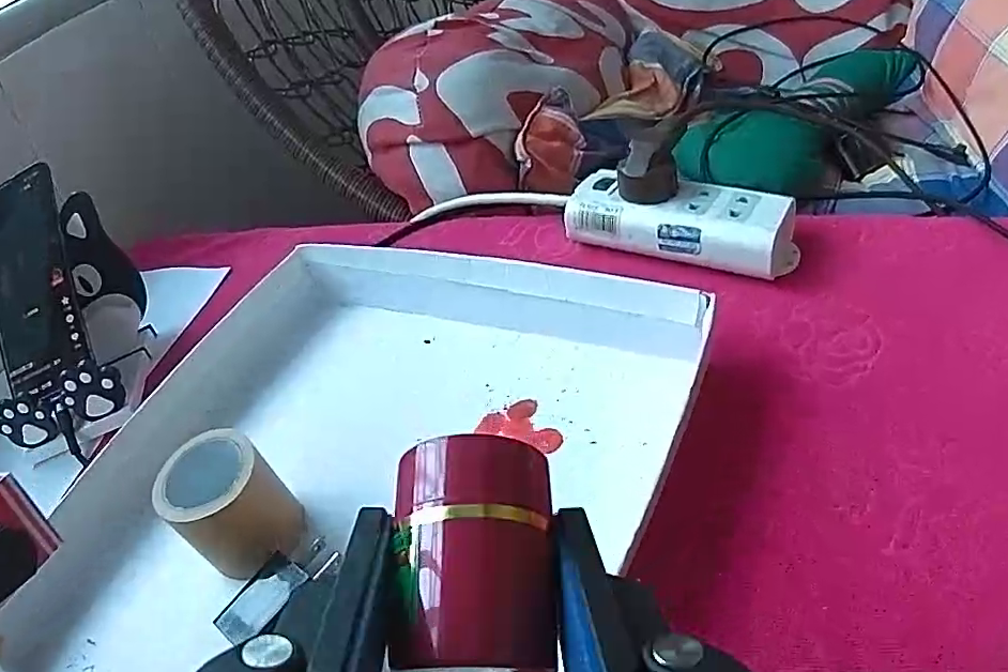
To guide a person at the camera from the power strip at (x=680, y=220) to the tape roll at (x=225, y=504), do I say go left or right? left
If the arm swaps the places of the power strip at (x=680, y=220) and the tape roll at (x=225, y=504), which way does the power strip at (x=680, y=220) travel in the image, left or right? left
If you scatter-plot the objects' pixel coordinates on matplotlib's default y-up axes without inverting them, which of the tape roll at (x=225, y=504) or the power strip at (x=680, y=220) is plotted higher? the tape roll
